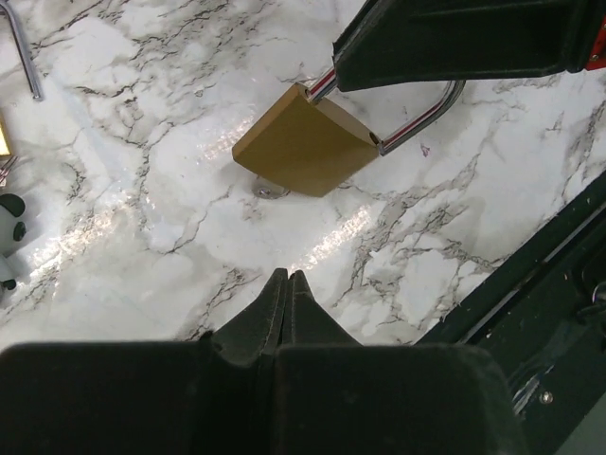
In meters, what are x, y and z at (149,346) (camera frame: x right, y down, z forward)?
(-0.014, 0.011, 0.034)

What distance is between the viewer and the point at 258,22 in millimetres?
224

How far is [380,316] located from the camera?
0.826 feet

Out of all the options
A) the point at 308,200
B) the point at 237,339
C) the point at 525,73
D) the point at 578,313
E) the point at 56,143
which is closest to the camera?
the point at 237,339

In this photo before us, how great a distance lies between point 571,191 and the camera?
30.8cm

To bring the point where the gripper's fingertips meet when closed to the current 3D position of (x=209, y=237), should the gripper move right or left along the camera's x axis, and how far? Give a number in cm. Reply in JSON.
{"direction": "left", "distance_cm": 5.0}

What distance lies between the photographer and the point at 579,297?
0.309 meters

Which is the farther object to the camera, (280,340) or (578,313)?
(578,313)

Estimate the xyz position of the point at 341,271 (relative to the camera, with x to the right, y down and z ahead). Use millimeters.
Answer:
(23, 26, 243)

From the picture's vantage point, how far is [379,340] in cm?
25.2

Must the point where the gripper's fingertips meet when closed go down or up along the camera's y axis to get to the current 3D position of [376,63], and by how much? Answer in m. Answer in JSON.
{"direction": "up", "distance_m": 0.084}

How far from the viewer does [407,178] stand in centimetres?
25.8

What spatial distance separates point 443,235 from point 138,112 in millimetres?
214

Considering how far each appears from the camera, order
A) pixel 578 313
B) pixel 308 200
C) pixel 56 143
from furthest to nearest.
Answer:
1. pixel 578 313
2. pixel 308 200
3. pixel 56 143

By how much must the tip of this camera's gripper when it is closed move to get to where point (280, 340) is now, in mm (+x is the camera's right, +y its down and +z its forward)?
(1, 5, -68)

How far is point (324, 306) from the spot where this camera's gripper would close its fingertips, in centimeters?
9.6

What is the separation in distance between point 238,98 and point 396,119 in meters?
0.108

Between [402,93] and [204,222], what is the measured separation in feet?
0.525

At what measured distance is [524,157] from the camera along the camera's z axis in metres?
0.291

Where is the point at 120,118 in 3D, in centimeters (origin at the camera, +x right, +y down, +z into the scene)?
(-10.1, -6.2, 20.1)

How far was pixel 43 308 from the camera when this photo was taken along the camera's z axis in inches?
7.48

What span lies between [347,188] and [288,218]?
0.045 metres

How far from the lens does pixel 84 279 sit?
7.71 inches

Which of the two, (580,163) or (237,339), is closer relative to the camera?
(237,339)

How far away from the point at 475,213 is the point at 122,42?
25.6 cm

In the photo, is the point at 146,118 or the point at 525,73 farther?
the point at 146,118

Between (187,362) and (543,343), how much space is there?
0.342 m
